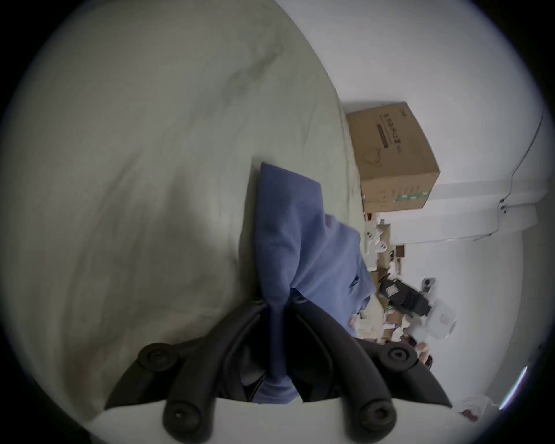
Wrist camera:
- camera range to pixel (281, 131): 14 cm
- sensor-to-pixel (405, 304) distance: 21 cm
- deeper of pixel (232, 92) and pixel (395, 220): Pixel (395, 220)
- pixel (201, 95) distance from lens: 7 cm
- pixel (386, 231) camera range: 165 cm
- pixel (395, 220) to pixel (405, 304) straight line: 301 cm
